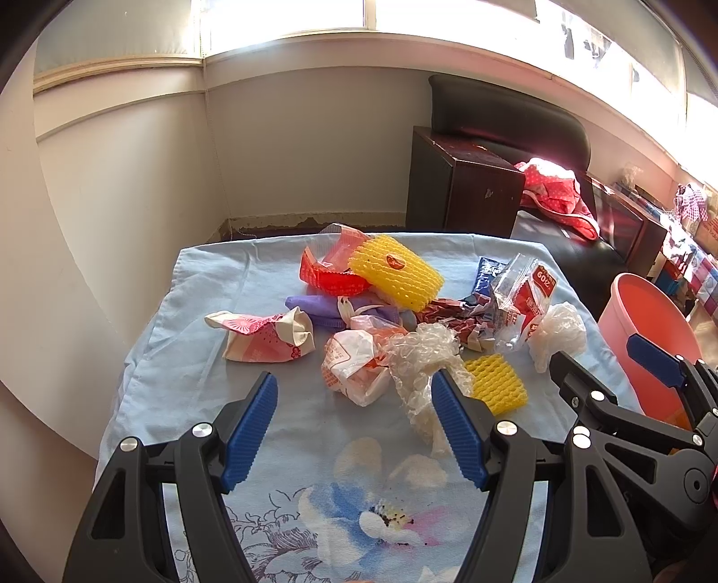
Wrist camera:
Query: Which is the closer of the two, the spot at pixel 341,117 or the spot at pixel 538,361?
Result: The spot at pixel 538,361 is in front.
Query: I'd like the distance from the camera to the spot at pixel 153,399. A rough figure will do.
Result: It's 0.18 meters away.
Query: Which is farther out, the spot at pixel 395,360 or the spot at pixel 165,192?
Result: The spot at pixel 165,192 is farther.
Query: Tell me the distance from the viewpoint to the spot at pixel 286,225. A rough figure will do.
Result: 1.39 meters.
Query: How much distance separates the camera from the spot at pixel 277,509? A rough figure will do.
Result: That's 0.14 meters.
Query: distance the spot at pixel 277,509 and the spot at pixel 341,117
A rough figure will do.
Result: I get 1.28 meters.
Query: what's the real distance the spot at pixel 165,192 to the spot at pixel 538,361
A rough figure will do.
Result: 1.19 meters
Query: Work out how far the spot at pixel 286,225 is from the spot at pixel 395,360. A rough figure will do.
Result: approx 1.35 meters
